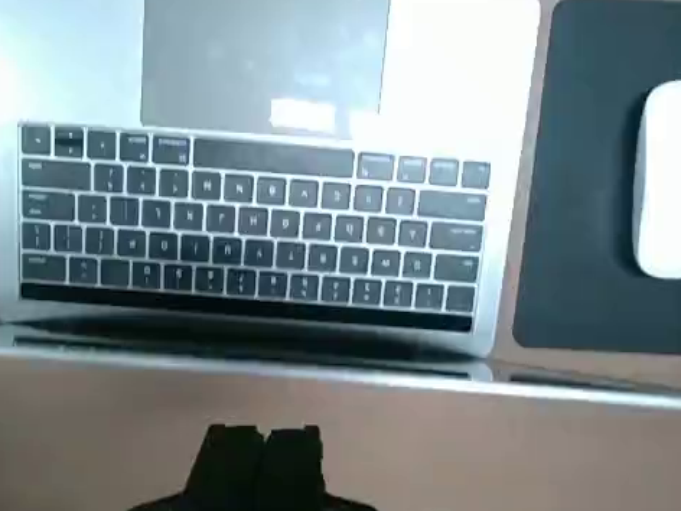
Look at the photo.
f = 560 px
Q1. What's the depth to the point at (437, 402)? Answer in a sentence.
A1. Its depth is about 35.8 cm.

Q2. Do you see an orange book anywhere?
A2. No.

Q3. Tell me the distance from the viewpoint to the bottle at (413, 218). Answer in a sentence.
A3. I don't see any bottle in this image.

